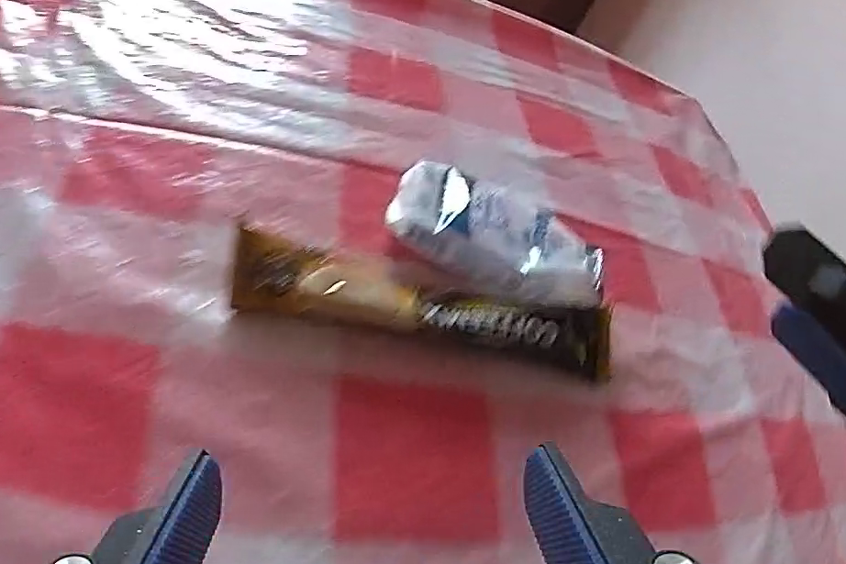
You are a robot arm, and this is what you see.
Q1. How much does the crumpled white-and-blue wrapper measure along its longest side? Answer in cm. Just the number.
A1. 9.4

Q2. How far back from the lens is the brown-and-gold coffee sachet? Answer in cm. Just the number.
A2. 19.2

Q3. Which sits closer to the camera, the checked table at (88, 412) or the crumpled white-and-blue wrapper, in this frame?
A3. checked table

